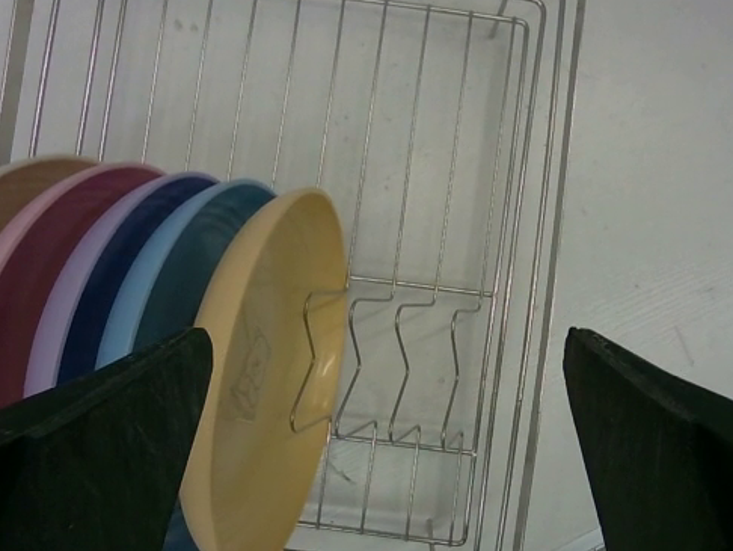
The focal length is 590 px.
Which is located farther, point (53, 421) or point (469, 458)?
point (469, 458)

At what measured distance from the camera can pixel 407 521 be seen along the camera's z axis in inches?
16.14

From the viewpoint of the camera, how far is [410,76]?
42.0 cm

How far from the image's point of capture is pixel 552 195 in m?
0.418

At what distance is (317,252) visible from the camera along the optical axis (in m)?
0.342

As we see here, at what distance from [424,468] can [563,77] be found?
298 millimetres

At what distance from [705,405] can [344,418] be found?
338mm

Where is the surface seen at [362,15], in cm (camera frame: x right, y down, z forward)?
(-0.2, -18.6, 42.2)

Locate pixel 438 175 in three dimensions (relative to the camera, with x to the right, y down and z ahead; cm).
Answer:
(5.1, -7.1, 41.8)

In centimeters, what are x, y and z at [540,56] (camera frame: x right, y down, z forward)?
(12.7, -15.9, 41.9)

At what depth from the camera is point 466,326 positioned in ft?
1.361

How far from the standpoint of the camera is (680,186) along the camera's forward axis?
0.414m

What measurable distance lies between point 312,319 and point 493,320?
0.448 feet

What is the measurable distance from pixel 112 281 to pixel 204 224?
0.047 metres

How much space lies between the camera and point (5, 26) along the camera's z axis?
1.401 feet

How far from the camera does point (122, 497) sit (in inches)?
4.26

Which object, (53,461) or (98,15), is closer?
(53,461)

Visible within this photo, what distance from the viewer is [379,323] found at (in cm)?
41.4

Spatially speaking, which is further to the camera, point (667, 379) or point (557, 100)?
point (557, 100)

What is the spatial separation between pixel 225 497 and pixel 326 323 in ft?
0.432

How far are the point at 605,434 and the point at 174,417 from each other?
9.2 centimetres
